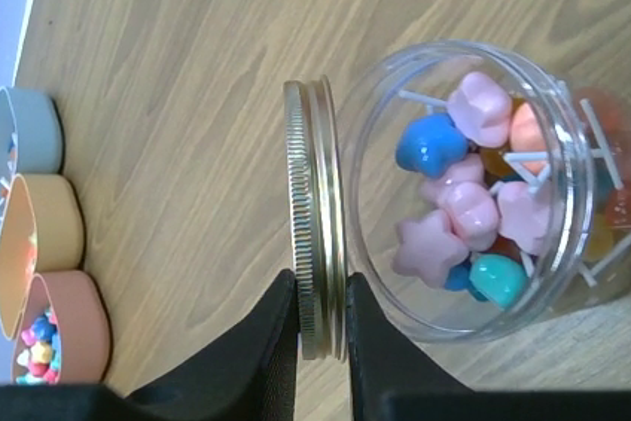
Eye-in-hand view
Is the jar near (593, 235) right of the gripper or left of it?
right
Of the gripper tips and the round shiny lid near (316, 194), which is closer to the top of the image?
the round shiny lid near (316, 194)
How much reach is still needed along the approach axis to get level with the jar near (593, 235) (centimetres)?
2.3
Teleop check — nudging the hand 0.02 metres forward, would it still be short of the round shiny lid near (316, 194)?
no
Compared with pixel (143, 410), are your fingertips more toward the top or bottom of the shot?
top
